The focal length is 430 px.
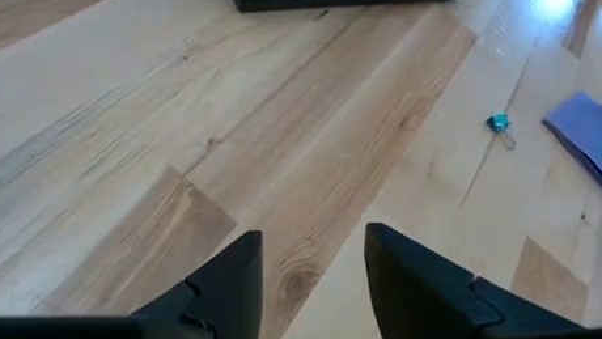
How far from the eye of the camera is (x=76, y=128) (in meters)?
0.178

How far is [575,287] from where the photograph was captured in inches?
9.77

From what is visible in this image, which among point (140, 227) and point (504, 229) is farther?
point (504, 229)

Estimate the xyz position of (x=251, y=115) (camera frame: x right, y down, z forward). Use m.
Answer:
(-0.026, -0.028, 0.218)

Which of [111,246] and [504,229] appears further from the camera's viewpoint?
[504,229]

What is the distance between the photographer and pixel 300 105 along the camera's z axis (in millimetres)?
234

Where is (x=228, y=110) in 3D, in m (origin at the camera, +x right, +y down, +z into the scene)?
(-0.037, -0.030, 0.214)

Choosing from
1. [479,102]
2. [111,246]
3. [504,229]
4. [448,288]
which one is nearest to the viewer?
[448,288]

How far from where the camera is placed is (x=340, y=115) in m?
0.242

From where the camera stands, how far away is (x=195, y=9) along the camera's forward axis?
0.239 m

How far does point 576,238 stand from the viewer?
0.269 meters

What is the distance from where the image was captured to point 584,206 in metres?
0.288

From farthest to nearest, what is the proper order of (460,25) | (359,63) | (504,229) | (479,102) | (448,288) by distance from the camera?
(460,25)
(479,102)
(359,63)
(504,229)
(448,288)

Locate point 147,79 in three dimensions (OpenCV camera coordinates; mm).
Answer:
(-75, -44, 204)

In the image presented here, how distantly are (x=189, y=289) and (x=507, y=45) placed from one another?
1.184 ft

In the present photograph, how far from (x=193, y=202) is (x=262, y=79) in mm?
85

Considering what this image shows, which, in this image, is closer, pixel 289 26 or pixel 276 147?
pixel 276 147

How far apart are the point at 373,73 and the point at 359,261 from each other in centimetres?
12.6

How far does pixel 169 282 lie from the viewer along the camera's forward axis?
0.536ft

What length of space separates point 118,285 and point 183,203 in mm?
43

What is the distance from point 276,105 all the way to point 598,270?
0.218m

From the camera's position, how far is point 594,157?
1.021 ft

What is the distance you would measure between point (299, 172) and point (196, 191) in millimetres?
53
